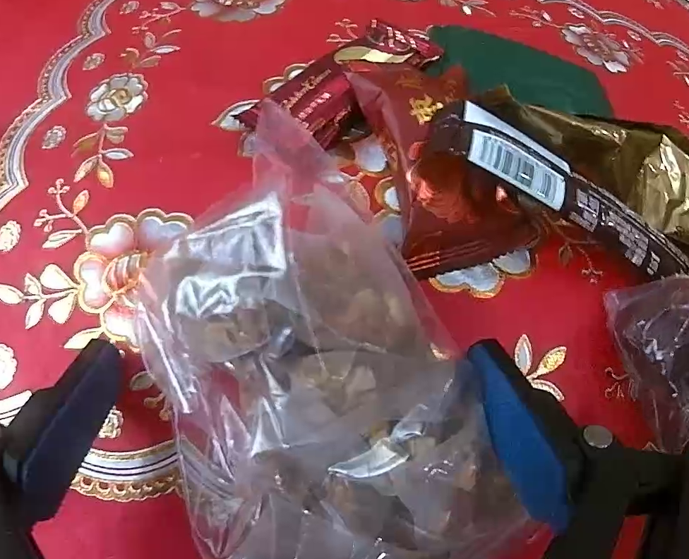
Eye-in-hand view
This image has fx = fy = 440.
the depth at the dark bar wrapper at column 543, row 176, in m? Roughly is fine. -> approximately 0.12 meters
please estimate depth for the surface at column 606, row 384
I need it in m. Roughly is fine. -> approximately 0.13 meters
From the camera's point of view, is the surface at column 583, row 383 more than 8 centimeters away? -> yes
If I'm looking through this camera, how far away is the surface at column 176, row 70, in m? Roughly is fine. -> approximately 0.15 meters
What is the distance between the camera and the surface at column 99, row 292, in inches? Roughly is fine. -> approximately 5 inches
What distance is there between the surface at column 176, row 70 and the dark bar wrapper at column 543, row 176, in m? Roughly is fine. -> approximately 0.14 meters
